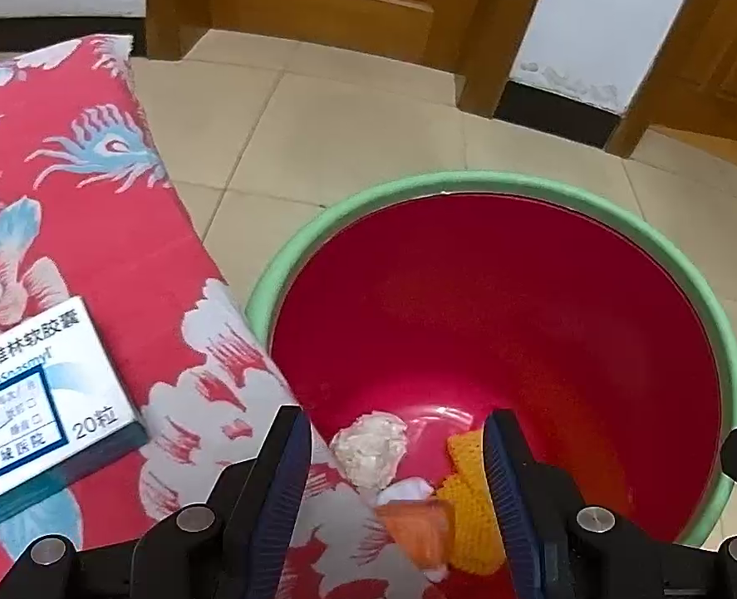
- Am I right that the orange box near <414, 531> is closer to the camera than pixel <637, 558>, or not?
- no
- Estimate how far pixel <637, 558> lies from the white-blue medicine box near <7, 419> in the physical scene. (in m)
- approximately 0.158m
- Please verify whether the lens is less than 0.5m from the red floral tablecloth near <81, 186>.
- yes
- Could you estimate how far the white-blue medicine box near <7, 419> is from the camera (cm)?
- approximately 12.0cm
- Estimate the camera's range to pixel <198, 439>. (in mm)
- approximately 151mm
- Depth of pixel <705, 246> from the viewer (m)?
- approximately 1.182m
